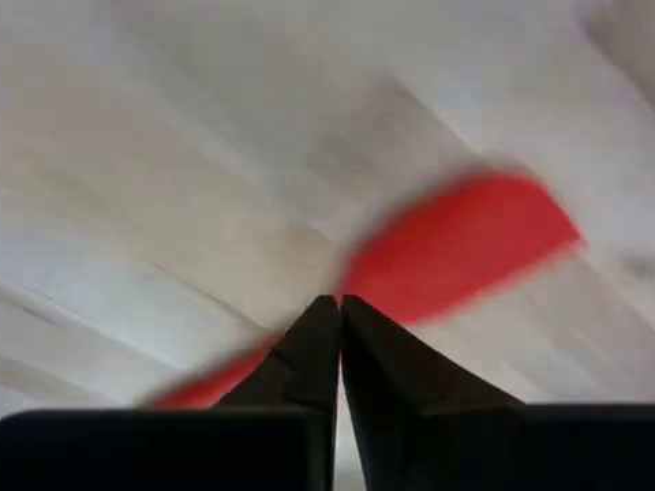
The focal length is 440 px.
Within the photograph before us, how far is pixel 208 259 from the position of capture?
0.138 m

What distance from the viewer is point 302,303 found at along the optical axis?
0.151 meters

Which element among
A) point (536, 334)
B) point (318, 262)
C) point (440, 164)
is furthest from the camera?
point (536, 334)

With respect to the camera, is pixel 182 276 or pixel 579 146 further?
pixel 182 276

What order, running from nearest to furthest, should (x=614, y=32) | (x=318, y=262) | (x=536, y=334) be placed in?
1. (x=614, y=32)
2. (x=318, y=262)
3. (x=536, y=334)

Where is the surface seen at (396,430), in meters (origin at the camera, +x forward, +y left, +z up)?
(0.069, -0.011, -0.029)

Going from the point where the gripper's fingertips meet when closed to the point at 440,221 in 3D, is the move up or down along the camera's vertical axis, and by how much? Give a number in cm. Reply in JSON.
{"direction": "up", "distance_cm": 2.5}

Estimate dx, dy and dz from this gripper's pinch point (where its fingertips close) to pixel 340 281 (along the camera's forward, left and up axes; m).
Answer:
(0.036, 0.001, 0.007)

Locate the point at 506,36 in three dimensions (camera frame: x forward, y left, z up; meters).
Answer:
(0.092, -0.036, 0.043)

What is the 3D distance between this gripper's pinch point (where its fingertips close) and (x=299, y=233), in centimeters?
3.3

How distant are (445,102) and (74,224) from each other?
0.111 m

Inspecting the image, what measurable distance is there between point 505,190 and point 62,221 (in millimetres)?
128

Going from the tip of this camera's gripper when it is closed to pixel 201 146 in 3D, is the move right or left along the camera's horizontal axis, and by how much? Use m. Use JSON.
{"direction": "left", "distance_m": 0.037}

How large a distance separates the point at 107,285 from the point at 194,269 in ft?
0.111

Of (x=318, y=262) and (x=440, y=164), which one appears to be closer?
(x=440, y=164)

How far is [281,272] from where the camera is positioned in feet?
0.464

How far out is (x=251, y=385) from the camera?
64 mm

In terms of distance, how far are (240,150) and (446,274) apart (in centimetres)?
7.6

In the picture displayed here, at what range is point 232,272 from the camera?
0.142m

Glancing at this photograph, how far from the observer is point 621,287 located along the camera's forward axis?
0.468 ft

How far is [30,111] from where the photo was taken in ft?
0.350

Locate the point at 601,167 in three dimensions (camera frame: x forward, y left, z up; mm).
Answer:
(114, -68, 20)

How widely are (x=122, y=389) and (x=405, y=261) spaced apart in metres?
0.139

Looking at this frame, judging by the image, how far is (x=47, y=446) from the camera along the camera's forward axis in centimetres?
3.3

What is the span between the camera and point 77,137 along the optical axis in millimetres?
111

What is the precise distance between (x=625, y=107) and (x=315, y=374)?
0.306 feet

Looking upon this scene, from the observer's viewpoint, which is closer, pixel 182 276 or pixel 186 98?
pixel 186 98
